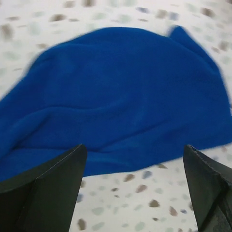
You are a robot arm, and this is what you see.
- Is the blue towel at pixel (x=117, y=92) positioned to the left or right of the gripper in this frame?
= left
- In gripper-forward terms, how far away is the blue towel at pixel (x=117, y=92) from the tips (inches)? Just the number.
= 6.5
